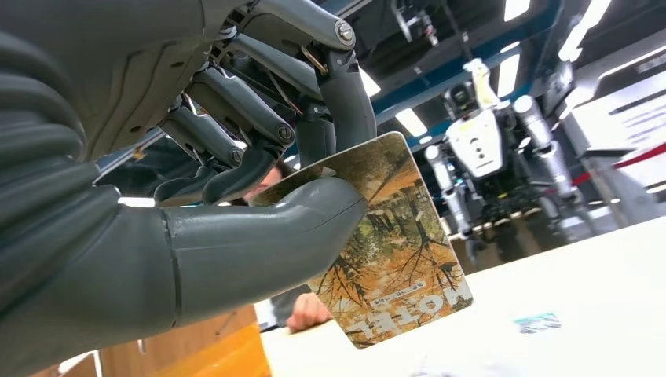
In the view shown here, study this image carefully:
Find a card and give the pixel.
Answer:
(393,260)

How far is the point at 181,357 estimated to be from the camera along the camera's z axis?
21.3cm
